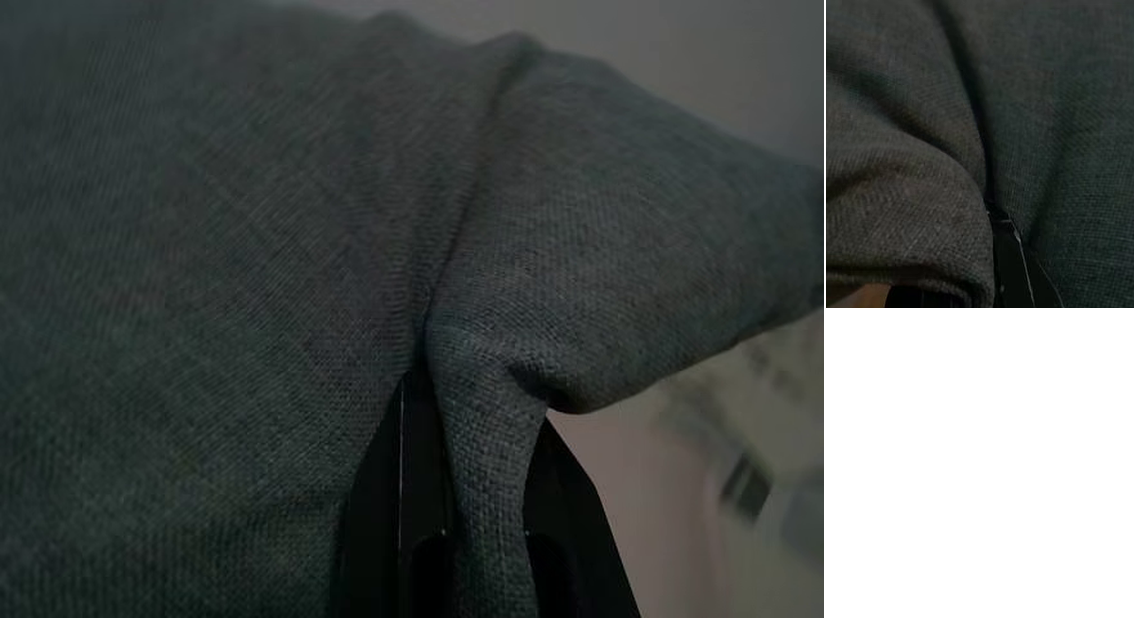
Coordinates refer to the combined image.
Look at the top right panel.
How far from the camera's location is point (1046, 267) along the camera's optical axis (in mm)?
88

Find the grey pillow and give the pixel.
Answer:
[915,139]

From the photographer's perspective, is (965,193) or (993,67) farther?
(993,67)

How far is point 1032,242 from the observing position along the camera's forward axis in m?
0.093

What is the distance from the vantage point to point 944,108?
0.094 m

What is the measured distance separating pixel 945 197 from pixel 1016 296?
0.81 inches

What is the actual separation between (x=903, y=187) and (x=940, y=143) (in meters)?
0.027

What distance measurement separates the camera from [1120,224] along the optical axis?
0.286 ft

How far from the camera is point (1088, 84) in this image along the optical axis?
111 millimetres

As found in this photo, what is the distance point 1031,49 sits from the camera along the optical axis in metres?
0.118

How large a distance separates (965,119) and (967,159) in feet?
0.036

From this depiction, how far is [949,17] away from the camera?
112mm

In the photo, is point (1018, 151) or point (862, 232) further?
point (1018, 151)

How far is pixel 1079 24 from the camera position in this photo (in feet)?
0.414

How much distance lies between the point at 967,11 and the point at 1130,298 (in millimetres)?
86

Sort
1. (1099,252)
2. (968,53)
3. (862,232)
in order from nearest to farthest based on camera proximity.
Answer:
(862,232)
(1099,252)
(968,53)

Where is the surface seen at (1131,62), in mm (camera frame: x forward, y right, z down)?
(115, 42, -26)

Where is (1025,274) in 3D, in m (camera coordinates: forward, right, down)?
(0.068, 0.008, 0.021)
